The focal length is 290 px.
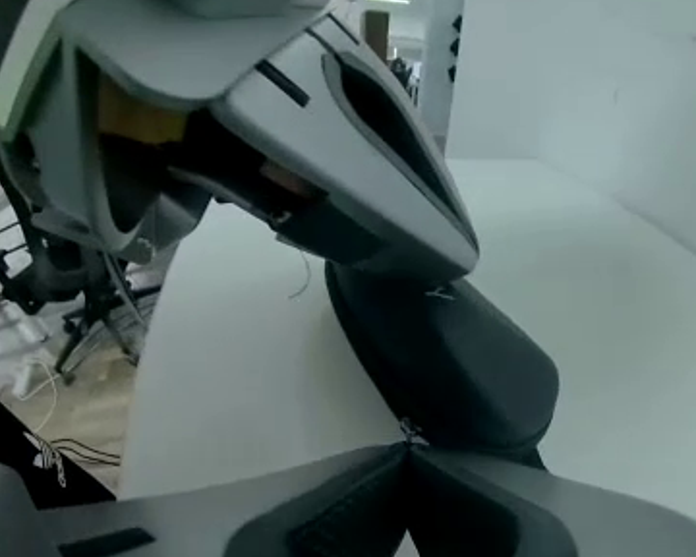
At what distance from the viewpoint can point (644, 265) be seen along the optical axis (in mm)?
212

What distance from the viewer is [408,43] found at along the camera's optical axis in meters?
3.80

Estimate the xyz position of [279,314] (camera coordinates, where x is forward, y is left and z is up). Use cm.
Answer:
(20.1, 4.7, -2.4)

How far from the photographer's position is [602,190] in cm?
36.4

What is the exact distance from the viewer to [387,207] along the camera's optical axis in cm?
7.7

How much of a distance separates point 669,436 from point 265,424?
233 mm

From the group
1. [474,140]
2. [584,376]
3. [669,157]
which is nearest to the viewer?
[584,376]

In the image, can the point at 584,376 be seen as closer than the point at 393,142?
No

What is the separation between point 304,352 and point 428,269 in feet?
0.34

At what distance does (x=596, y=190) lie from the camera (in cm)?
37.5

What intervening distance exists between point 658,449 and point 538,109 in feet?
2.05

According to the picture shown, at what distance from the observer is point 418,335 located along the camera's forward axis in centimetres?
10.7

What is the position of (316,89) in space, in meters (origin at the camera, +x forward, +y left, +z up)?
(0.069, 0.010, 0.047)

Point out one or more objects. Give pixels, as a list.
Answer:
- glasses case (453,358)

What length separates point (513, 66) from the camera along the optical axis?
1.669 feet

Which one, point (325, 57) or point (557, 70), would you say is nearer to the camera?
point (325, 57)

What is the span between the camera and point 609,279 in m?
0.20

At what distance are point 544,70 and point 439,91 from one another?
438.5cm
